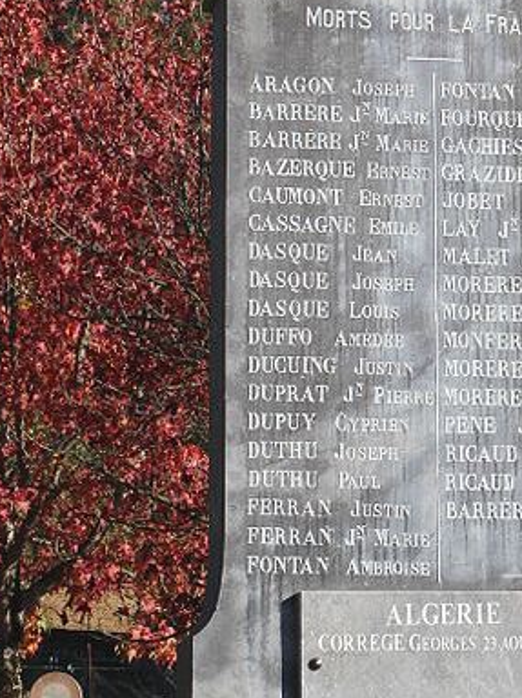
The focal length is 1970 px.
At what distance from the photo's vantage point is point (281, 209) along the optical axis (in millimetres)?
6205

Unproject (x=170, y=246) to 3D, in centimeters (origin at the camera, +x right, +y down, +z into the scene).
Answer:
(-63, -71, 1390)

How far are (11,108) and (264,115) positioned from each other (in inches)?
387

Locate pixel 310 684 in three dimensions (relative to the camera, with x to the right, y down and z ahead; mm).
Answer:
(144, 997, 5811)

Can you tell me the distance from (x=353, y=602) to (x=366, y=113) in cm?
156

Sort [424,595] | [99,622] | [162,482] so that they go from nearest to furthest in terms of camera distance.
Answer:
[424,595] < [162,482] < [99,622]

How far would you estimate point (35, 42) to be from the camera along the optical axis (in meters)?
16.9

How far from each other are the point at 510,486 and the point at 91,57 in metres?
11.4

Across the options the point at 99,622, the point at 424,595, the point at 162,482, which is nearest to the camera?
the point at 424,595

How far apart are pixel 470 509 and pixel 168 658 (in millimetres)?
7861

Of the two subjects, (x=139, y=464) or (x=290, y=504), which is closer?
(x=290, y=504)

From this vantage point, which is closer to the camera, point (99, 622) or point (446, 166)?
point (446, 166)

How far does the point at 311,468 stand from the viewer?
6045 millimetres

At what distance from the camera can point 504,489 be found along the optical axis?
20.0 feet

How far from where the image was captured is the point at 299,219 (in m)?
6.21

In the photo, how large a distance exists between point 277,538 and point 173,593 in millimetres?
8632

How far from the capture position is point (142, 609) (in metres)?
14.5

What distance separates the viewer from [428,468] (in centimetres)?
608

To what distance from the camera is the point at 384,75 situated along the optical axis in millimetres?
6324

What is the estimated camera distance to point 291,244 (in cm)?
618

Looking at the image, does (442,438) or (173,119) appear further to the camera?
(173,119)

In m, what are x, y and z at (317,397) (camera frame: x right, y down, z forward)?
(0.17, 0.15, 6.09)

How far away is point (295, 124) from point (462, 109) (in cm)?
54
